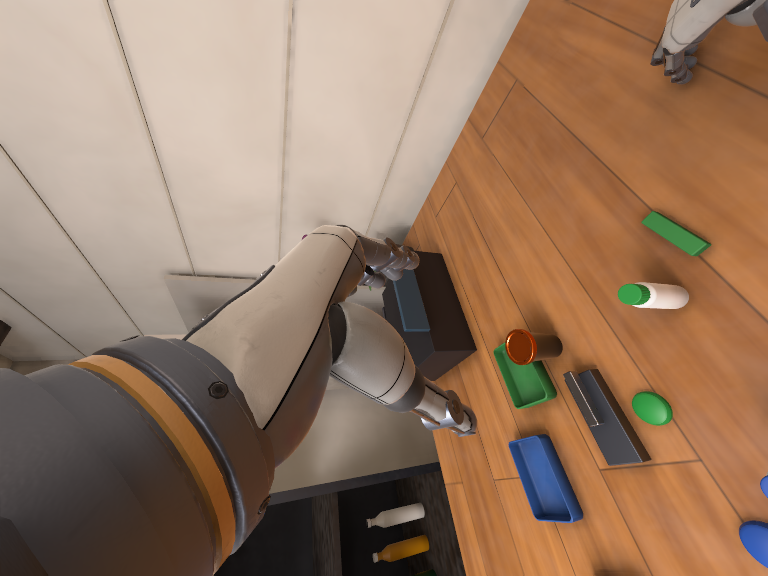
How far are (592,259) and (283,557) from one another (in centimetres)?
193.7

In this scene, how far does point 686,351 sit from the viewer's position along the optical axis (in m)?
0.363

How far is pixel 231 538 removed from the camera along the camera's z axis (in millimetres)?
59

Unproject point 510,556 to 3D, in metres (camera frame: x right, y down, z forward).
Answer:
(0.273, 0.580, 0.607)

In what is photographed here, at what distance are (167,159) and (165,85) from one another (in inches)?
8.61

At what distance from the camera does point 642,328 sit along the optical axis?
40.8 centimetres

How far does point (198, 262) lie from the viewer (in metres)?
1.233

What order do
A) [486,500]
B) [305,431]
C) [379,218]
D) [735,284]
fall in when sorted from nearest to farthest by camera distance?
[305,431] < [735,284] < [486,500] < [379,218]

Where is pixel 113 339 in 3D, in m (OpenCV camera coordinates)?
(-1.555, 0.296, 1.618)

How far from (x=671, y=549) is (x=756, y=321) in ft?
1.021

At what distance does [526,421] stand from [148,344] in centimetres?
68.3

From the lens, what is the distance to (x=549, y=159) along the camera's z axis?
22.29 inches

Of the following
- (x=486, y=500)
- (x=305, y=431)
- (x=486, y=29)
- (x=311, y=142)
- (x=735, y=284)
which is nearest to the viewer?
(x=305, y=431)

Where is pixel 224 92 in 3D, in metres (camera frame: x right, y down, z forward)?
(-0.423, -0.519, 0.747)

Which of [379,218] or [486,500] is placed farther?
[379,218]

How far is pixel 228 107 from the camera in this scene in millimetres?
776

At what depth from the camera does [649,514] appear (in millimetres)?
390

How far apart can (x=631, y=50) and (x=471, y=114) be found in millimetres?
420

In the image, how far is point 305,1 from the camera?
63.3 cm

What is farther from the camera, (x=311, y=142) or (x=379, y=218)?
(x=379, y=218)

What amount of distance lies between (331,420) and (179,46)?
200.2 cm

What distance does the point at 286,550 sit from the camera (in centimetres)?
146.5
